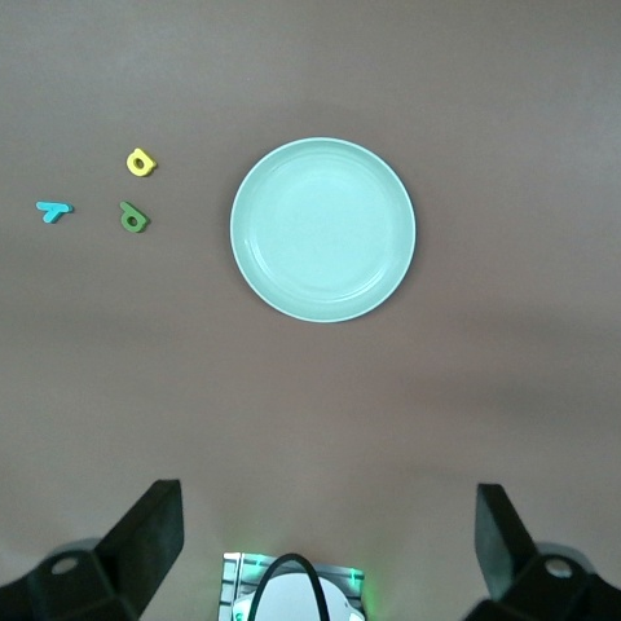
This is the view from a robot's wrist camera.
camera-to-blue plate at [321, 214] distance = 0.55 m
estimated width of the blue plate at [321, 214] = 0.20 m
